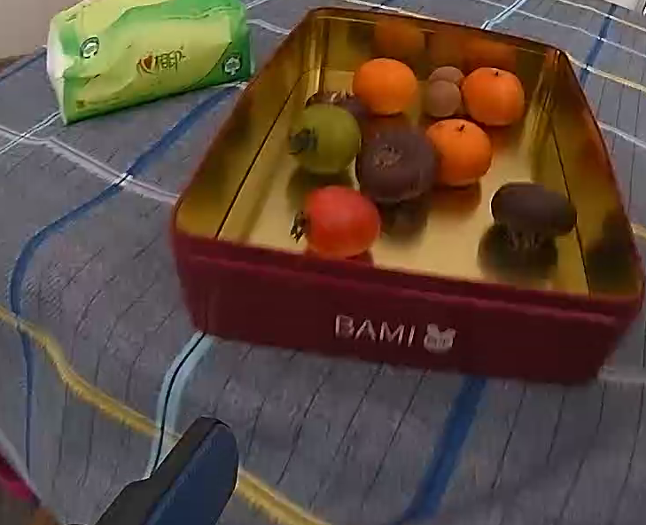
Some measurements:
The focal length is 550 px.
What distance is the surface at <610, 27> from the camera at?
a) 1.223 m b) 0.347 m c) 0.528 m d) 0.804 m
c
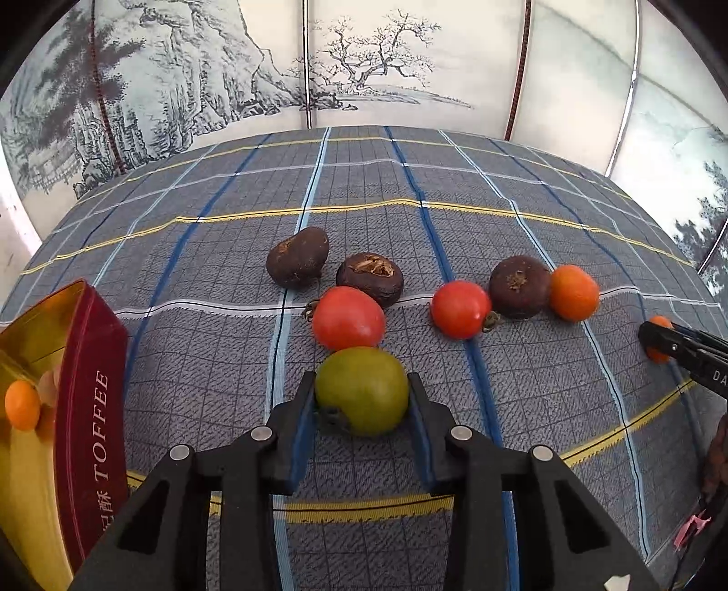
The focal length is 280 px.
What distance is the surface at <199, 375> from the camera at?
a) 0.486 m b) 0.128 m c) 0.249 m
b
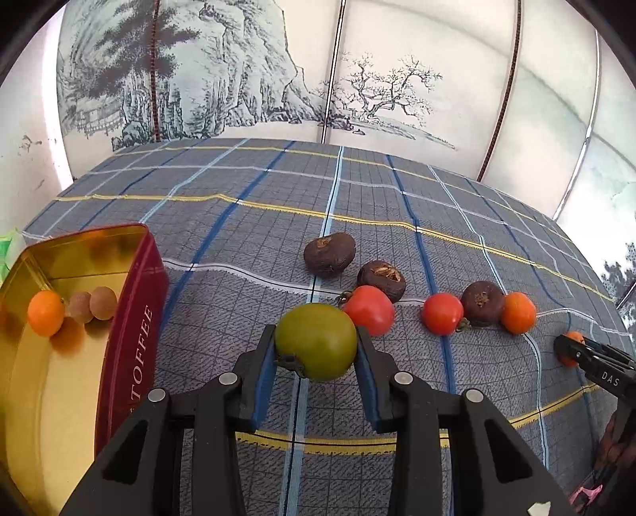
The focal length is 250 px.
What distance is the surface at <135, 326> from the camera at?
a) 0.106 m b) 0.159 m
a
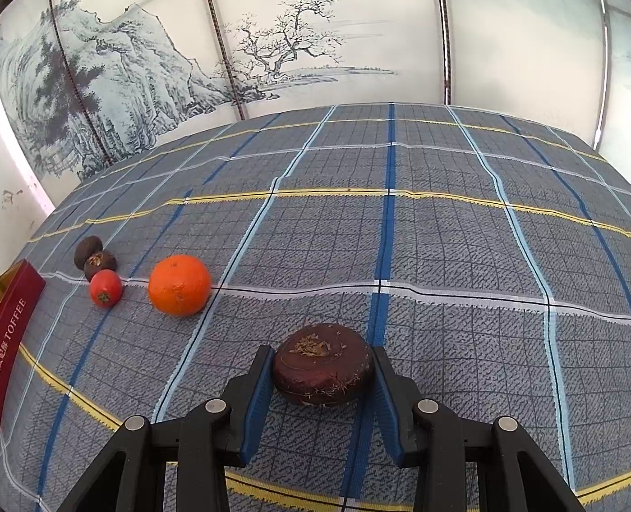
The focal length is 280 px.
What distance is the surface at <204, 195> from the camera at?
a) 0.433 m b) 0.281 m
b
